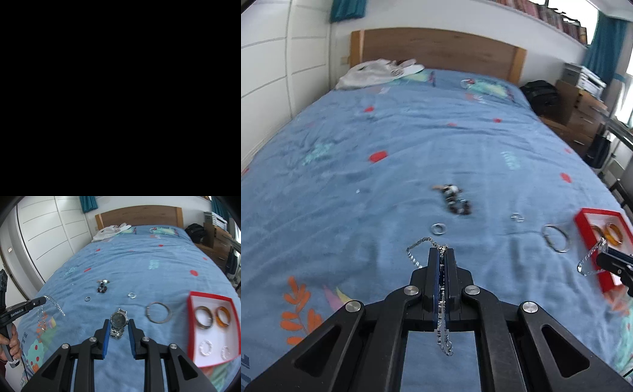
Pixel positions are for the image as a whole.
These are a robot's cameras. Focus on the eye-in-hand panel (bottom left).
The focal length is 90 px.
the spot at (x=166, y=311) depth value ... 225mm
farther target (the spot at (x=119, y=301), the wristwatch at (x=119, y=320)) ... the spot at (x=119, y=301)
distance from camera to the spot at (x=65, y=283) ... 453mm
